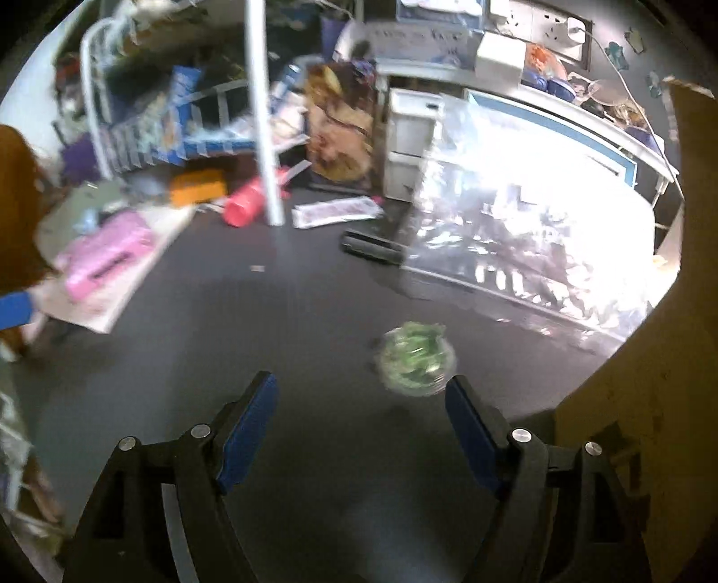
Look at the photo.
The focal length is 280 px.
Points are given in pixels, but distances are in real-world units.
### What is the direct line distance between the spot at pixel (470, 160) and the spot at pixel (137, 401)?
28.1 cm.

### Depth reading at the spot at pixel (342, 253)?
21.8 cm.

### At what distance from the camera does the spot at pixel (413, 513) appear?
10.1 cm.

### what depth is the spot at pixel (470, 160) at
17.0 cm.

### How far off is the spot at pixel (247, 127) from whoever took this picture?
20.5 cm.

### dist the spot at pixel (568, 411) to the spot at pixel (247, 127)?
32.6 cm.

